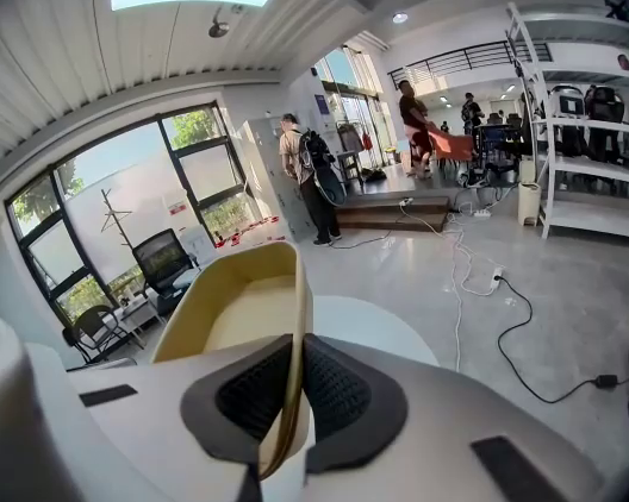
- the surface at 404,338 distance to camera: 0.28 m
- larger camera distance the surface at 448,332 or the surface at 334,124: the surface at 334,124
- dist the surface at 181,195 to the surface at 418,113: 3.41 m
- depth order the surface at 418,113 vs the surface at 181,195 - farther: the surface at 418,113
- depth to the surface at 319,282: 1.61 m
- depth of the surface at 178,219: 1.64 m
